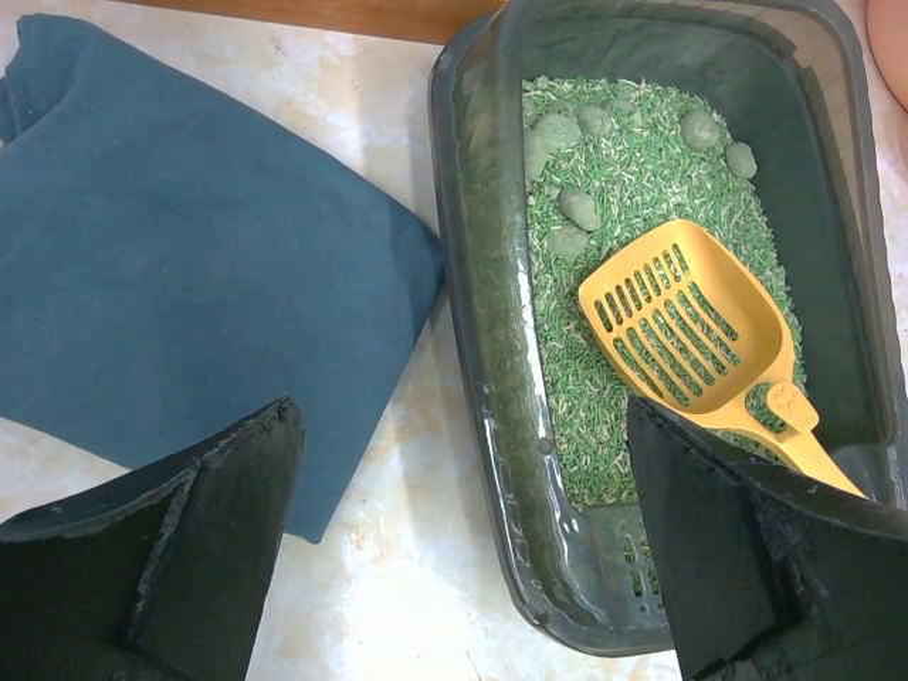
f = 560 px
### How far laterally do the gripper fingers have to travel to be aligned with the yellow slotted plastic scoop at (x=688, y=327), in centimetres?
13.9 centimetres right.

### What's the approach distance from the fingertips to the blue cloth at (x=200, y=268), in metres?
About 0.127 metres.

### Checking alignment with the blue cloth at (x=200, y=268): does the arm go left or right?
Left.

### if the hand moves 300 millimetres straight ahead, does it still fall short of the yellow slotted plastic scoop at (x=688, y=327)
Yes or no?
No.

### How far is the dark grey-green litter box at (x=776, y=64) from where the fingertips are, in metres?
About 0.350 metres.

